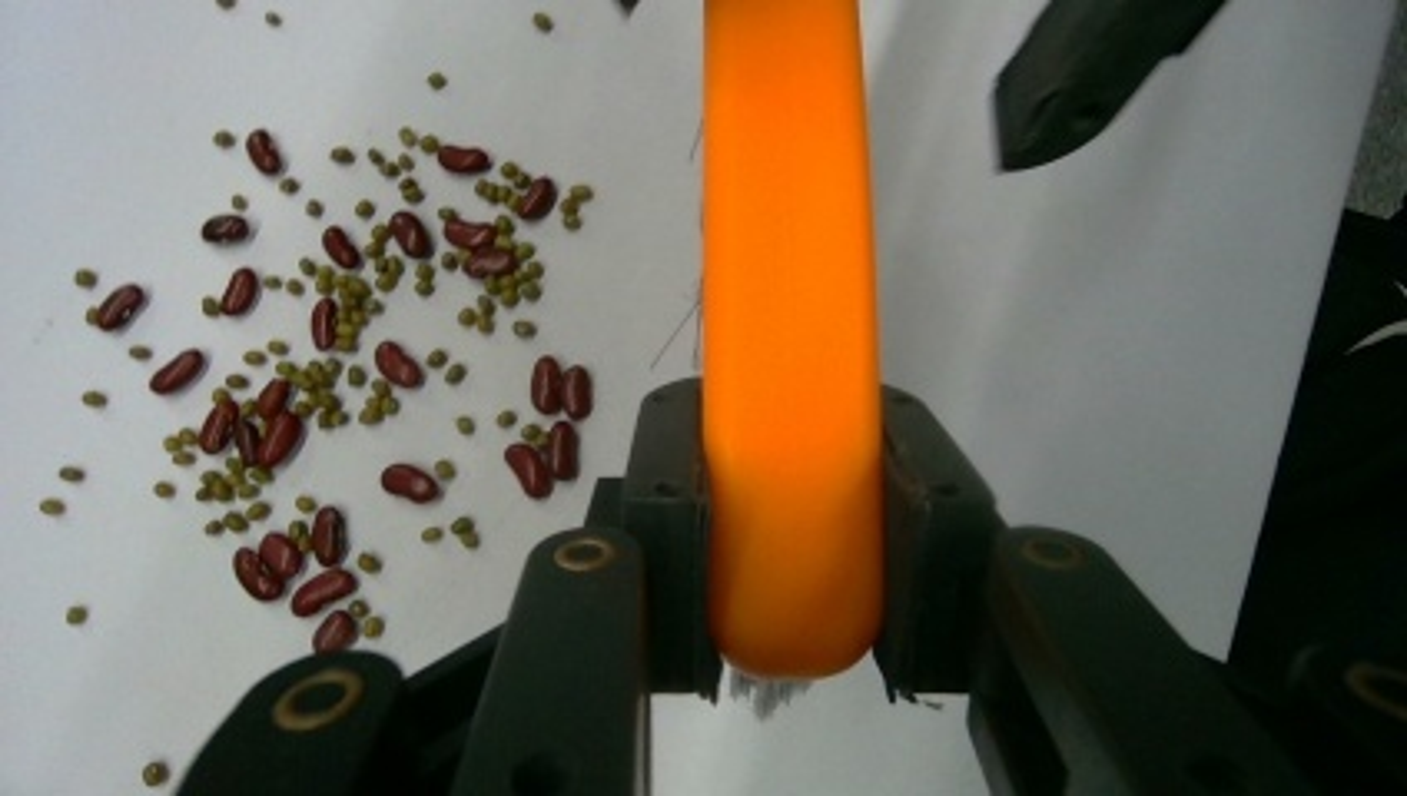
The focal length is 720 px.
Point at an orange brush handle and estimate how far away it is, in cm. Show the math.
Pixel: (788, 240)
Edge pixels: (706, 339), (875, 335)
Size in pixels = √((875 - 706)² + (339 - 335)²) = 169 px
Actual size ≈ 1.8 cm
Depth = focal length × actual size / size in pixels = 720 × 1.8 / 169 = 7.7 cm
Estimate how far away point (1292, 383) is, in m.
0.166
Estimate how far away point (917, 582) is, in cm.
7.1
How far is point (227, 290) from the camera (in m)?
0.205
